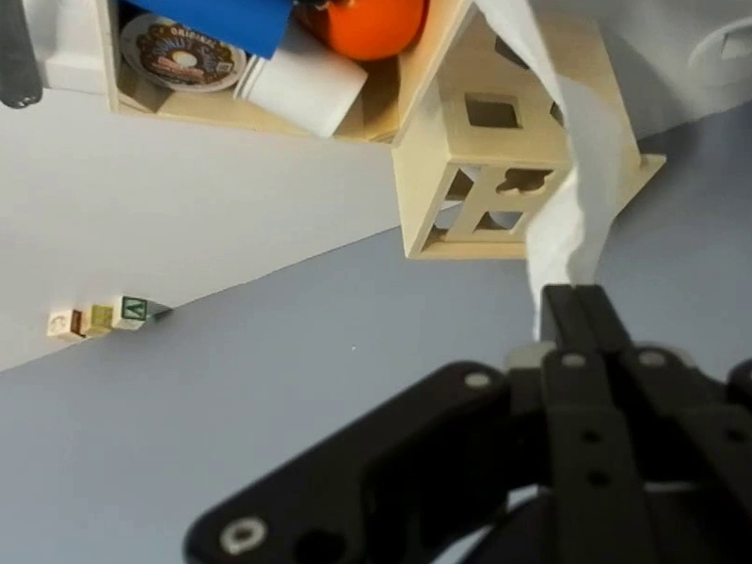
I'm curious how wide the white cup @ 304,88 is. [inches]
1.6 inches.
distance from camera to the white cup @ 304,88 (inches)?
11.3 inches.
